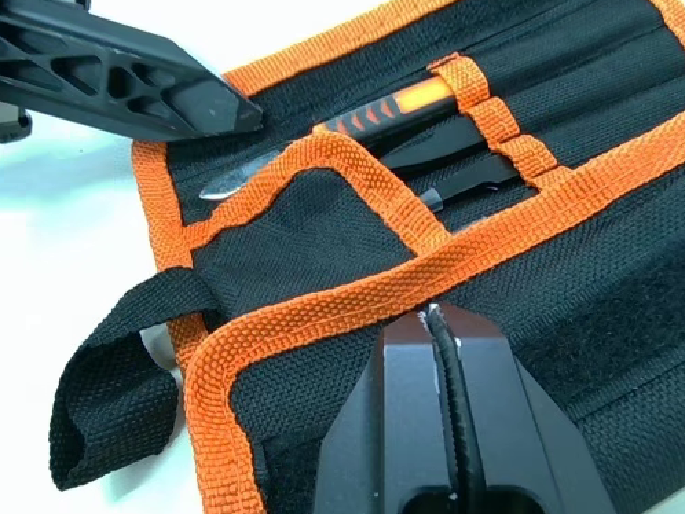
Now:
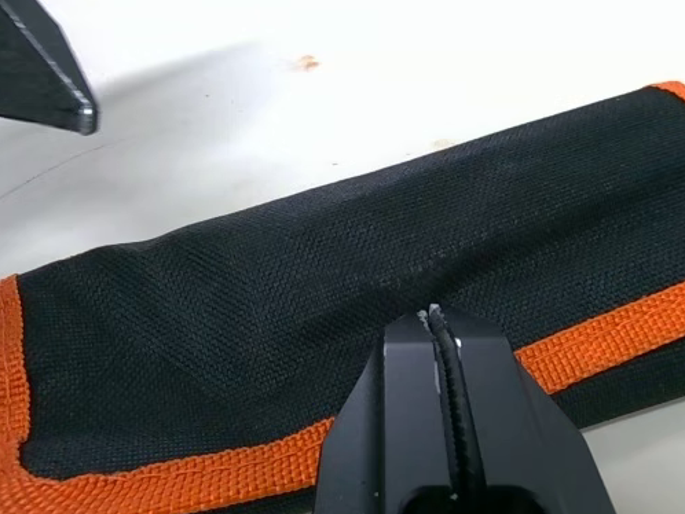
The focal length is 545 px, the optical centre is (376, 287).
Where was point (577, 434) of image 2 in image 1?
on the gripper
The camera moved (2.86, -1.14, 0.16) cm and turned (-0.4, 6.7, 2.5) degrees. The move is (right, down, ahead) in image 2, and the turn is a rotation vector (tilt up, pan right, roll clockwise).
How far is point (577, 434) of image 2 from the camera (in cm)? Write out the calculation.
Match in image 1: it moves with the camera, so can't triangulate
Depth ≈ 6.5 cm
